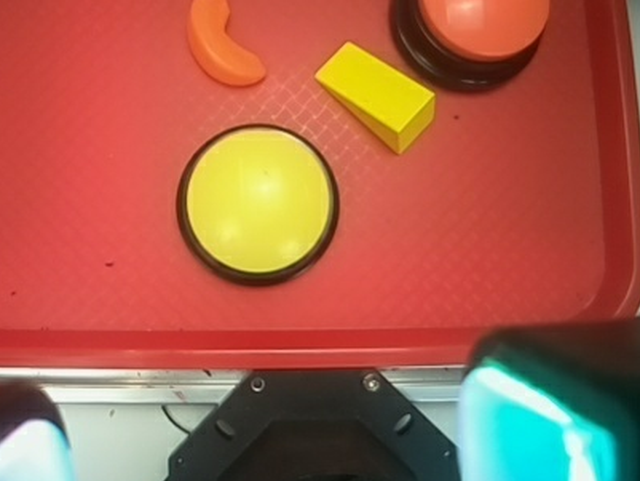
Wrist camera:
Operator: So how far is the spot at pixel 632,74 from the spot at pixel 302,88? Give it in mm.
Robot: approx. 191 mm
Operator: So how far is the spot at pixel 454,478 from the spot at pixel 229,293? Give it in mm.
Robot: approx. 155 mm
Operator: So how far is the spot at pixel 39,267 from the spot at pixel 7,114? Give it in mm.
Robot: approx. 92 mm
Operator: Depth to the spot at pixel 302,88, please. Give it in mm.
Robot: approx. 301 mm
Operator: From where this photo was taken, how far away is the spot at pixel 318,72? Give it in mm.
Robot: approx. 298 mm
